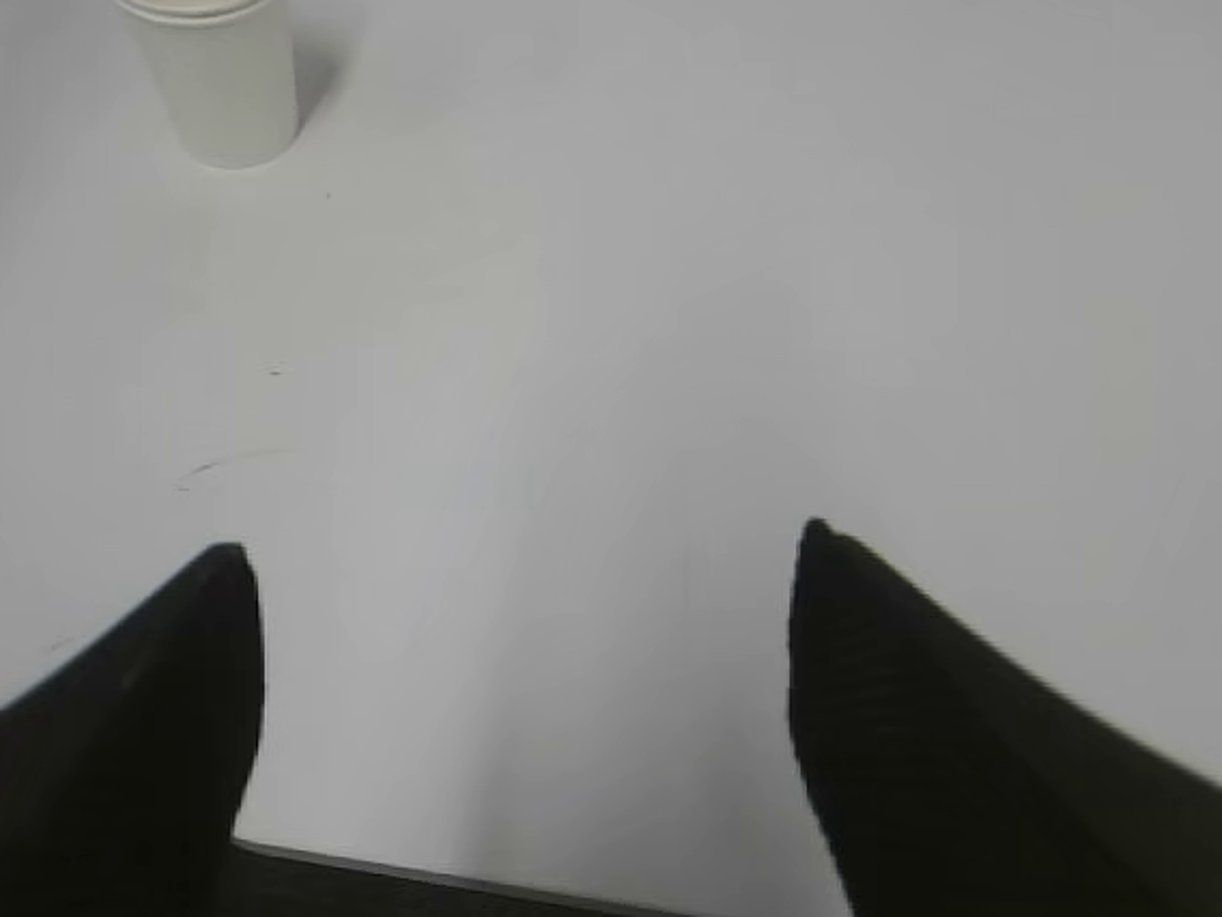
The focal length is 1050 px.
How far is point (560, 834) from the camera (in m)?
0.321
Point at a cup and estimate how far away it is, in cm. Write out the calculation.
Pixel: (207, 31)
Edges: (137, 44), (291, 34)
Span in the image = sqrt((291 - 137)**2 + (44 - 34)**2) = 154 px
Real span ~ 6.0 cm
Depth = focal length * real span / span in the image = 1050 * 6.0 / 154 = 40.9 cm
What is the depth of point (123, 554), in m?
0.367
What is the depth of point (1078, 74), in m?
0.529
